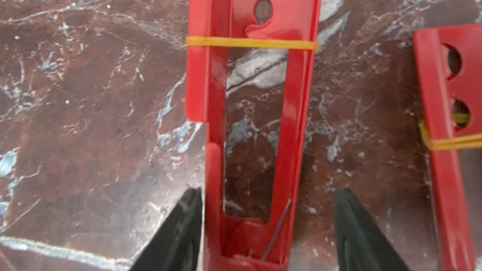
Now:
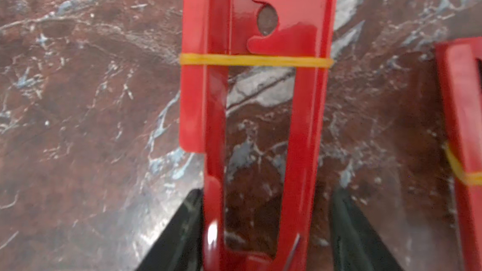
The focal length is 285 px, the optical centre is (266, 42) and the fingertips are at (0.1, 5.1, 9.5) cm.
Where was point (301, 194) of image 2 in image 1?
[292, 164]
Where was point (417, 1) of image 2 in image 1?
out of view
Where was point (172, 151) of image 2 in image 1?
[178, 127]
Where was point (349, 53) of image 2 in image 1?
[336, 40]
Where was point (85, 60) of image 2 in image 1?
[102, 46]
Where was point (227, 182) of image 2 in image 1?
[227, 156]
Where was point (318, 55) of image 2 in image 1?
[308, 39]
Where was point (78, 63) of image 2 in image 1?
[96, 49]
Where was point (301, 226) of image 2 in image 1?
[291, 193]
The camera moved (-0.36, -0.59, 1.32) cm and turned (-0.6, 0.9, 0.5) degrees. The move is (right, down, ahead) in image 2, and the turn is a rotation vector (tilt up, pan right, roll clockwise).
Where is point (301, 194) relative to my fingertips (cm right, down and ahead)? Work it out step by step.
Same point in image 1: (292, 164)
Lens distortion: small
Corrected for the turn = (292, 164) rotated by (0.6, -0.9, -0.5) degrees = (288, 160)
Disparity in y = 160 − 194 = -34 px
Pixels from centre = 160 − 42 = 118 px
Depth = (focal length × move down − pixels from centre × move ahead) / disparity = (285 × (-0.59) − 118 × 1.32) / (-34) = (-168.15 − 155.76) / (-34) = -323.91 / (-34) = 9.5 cm
Right of the camera ≈ 1.2 cm
Down from the camera ≈ 4.8 cm
Offset = (right, down, depth) − fingertips = (1.2, 4.8, 9.5) − (0.1, 5.1, 9.5) = (1.1, -0.3, 0.0) cm
If I closed now, would that point be between the fingertips? yes
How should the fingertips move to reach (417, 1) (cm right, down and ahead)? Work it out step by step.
Same point in image 1: out of view, so can't triangulate
Depth ≈ 10.4 cm
Right of the camera = (x − centre x) × depth / focal length = (417 − 266) × 10.4 / 285 = 5.5 cm
Down from the camera = (y − centre y) × depth / focal length = (1 − 42) × 10.4 / 285 = -1.5 cm
Offset = (right, down, depth) − fingertips = (5.5, -1.5, 10.4) − (0.1, 5.1, 9.5) = (5.4, -6.6, 0.9) cm
If I closed now, would that point be between the fingertips? no
